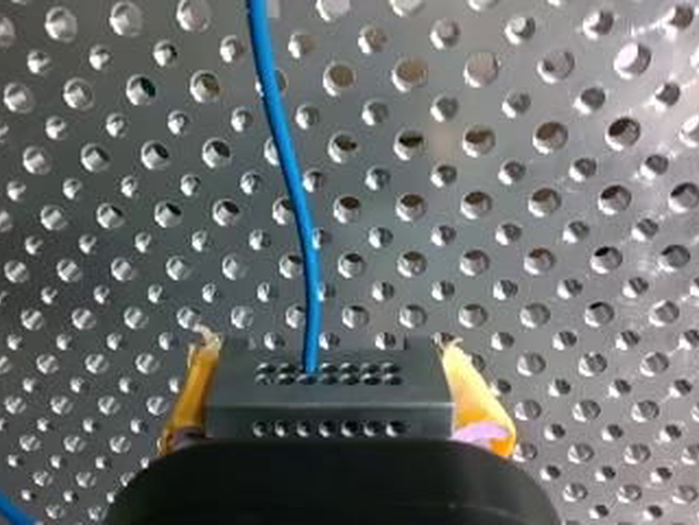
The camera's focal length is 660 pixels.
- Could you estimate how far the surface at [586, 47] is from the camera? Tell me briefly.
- Maybe 7.3 inches.
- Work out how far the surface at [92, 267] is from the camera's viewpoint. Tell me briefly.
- It's about 9.0 inches away.
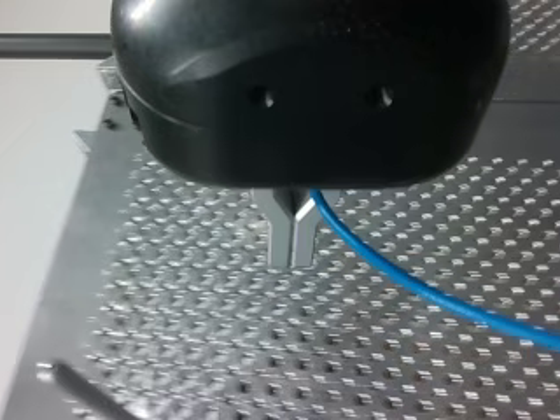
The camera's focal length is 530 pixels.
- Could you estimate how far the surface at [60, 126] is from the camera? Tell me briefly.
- Maybe 20.7 inches.
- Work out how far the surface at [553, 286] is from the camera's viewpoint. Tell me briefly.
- It's about 15.6 inches away.
